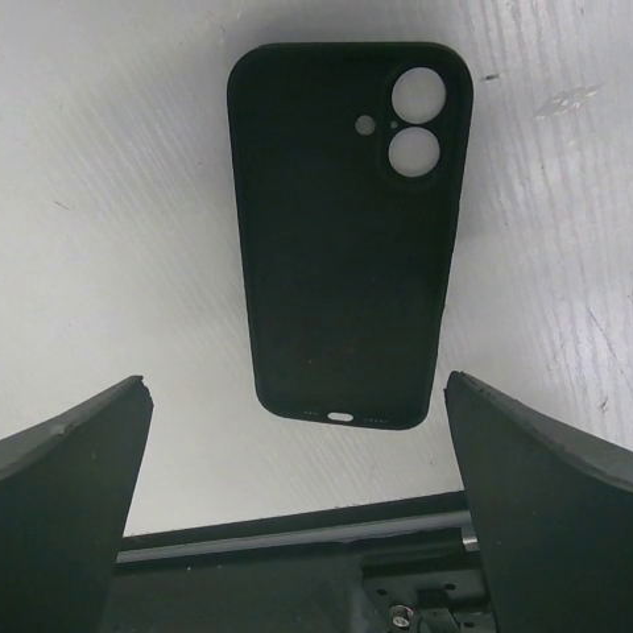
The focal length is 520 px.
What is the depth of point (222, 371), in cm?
23.8
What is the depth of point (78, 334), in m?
0.241
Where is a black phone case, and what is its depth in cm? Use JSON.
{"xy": [348, 238], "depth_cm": 18.5}
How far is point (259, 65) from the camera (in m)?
0.157
